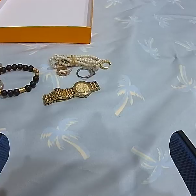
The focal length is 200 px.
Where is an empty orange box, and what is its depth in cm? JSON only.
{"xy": [31, 34], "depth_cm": 29.5}
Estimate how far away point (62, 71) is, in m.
0.266
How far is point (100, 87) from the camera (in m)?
0.248
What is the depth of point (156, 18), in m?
0.374
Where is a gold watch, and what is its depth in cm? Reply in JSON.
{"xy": [71, 91], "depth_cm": 24.1}
